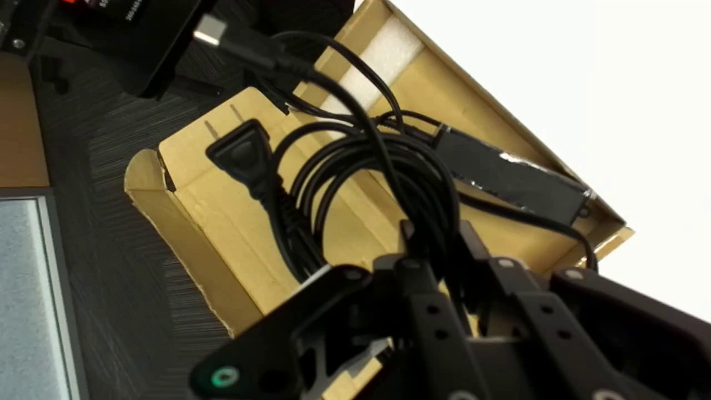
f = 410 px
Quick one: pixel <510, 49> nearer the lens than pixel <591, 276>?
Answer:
nope
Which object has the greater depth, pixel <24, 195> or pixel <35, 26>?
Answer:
pixel <24, 195>
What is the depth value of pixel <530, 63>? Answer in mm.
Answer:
319
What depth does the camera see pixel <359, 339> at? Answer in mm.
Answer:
122
